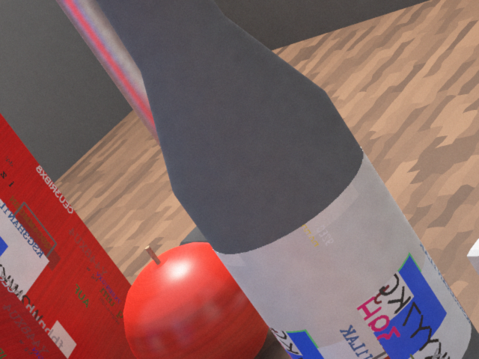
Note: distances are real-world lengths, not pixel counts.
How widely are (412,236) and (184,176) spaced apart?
0.08 m

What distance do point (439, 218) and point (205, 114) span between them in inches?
9.67

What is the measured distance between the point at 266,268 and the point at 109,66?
0.31m

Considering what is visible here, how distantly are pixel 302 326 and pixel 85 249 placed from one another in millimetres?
240

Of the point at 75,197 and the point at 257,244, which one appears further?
the point at 75,197

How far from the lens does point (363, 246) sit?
0.34 m

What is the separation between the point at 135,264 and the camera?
0.73 metres

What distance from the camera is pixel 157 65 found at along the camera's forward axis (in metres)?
0.33

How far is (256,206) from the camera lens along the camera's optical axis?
1.068 ft

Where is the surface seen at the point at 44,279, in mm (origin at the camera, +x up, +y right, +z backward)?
(-50, -97, -528)

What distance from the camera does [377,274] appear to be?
0.34 m

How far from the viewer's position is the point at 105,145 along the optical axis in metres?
1.07

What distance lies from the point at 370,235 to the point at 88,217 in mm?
580

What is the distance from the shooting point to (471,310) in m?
0.45

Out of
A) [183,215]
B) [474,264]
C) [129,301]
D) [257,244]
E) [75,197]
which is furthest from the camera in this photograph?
[75,197]

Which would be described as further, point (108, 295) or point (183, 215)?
point (183, 215)

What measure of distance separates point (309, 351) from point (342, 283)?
0.03 m

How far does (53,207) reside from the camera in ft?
1.81

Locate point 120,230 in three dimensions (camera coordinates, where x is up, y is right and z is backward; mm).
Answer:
(-39, -91, -813)

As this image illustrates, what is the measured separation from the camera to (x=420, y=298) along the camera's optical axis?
0.35 metres

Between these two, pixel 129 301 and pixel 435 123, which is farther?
pixel 435 123

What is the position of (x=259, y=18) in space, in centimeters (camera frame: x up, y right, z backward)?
(14.9, 1.8, -98.4)

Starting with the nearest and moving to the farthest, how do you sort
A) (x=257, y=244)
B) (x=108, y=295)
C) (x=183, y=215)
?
(x=257, y=244) < (x=108, y=295) < (x=183, y=215)
